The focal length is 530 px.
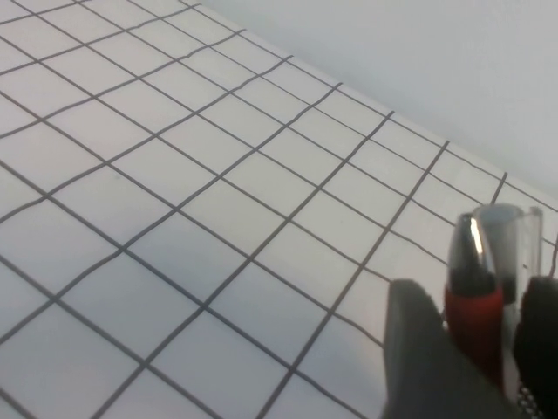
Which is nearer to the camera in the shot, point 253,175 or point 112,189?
point 112,189

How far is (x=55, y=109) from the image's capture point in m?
0.298

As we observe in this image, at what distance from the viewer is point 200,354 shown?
0.213 meters

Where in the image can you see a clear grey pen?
[513, 229]

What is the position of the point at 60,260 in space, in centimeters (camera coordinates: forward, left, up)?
(22.7, 9.0, -1.9)

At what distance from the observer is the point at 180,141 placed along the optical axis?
309 millimetres

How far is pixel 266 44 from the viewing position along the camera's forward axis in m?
0.427

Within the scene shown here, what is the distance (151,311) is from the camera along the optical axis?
22.1 cm

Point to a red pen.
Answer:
(474, 326)

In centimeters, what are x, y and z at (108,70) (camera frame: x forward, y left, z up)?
(34.0, 10.5, 9.3)

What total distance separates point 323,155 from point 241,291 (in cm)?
13.0

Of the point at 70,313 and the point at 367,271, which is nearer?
the point at 70,313

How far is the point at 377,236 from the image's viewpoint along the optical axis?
0.973 ft

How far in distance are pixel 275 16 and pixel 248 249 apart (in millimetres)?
242

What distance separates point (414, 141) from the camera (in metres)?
0.382

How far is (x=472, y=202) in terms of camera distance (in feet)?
1.135

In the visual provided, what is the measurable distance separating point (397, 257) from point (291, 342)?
0.090m

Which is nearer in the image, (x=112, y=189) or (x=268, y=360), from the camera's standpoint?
(x=268, y=360)

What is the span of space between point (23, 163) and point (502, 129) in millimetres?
316
